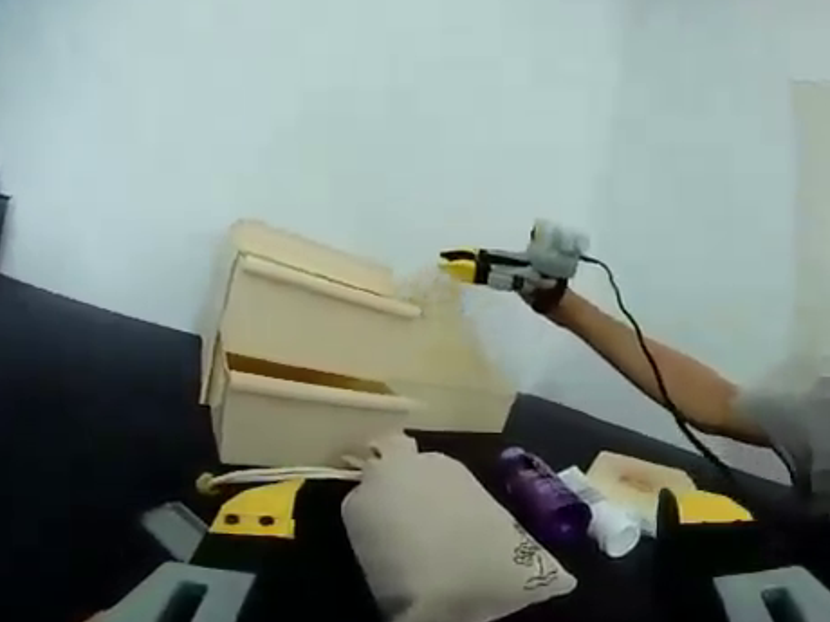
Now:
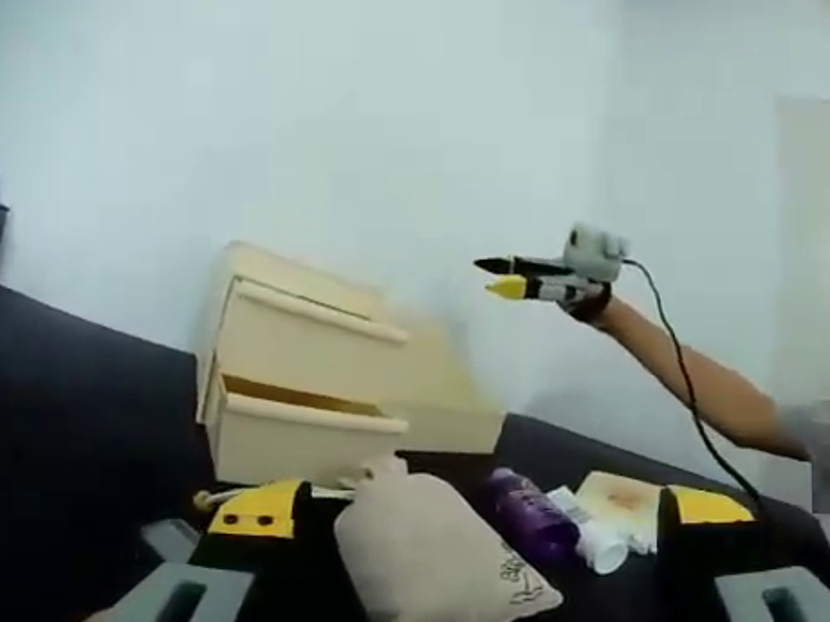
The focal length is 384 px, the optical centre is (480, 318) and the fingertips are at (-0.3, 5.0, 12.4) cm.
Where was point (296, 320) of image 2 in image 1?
[303, 295]
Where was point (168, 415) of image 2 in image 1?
[171, 398]
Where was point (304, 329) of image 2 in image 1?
[310, 304]
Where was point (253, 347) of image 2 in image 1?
[258, 323]
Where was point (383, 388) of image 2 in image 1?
[391, 365]
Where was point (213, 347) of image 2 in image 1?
[218, 326]
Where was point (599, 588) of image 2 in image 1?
[613, 572]
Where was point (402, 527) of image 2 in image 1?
[411, 510]
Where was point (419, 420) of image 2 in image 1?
[428, 398]
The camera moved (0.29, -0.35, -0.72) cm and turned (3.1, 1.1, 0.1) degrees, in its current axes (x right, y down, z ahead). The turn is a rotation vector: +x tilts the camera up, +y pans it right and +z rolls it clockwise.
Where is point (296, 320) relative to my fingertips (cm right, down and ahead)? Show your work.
Same point in image 1: (303, 295)
Lens distortion: small
With the camera's turn undone = (303, 295) rotated by (-3.1, -1.1, -0.1) degrees = (294, 316)
Parallax in y = 316 - 320 = -4 px, too small to triangulate
Depth ≈ 22.2 cm
Right of the camera ≈ -11.6 cm
Down from the camera ≈ 0.1 cm
From the fingertips = (right, down, depth) - fingertips = (-11.6, 0.1, 22.2) - (-0.3, 5.0, 12.4) = (-11.3, -4.9, 9.8) cm
If I closed now, would that point be between the fingertips? no
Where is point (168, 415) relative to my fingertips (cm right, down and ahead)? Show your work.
Same point in image 1: (171, 398)
Lens distortion: too large to triangulate
Depth ≈ 21.2 cm
Right of the camera ≈ -23.7 cm
Down from the camera ≈ 7.4 cm
From the fingertips = (right, down, depth) - fingertips = (-23.7, 7.4, 21.2) - (-0.3, 5.0, 12.4) = (-23.4, 2.4, 8.8) cm
If I closed now, would that point be between the fingertips? no
